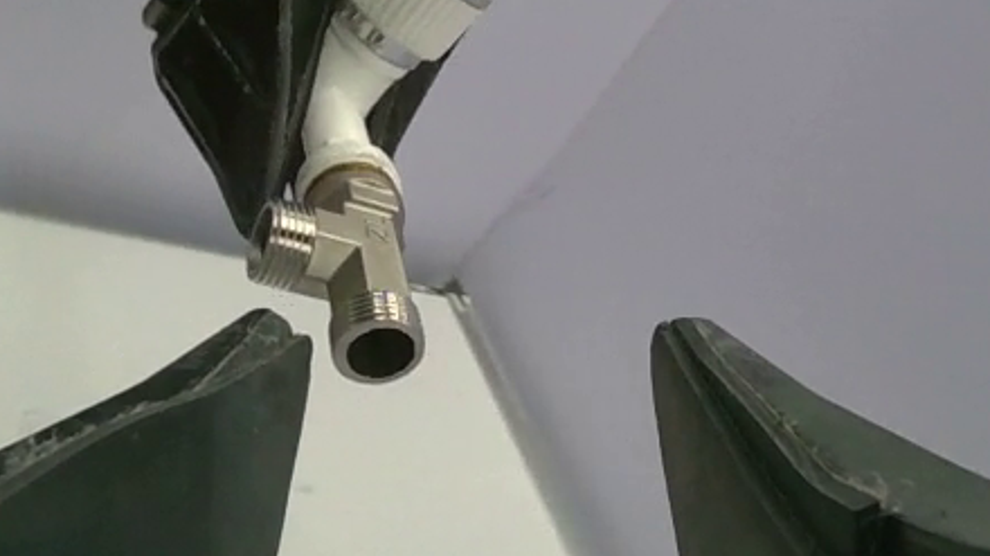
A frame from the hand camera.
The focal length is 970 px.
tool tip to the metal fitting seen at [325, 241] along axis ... 5 cm
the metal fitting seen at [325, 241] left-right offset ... Left: 4 cm
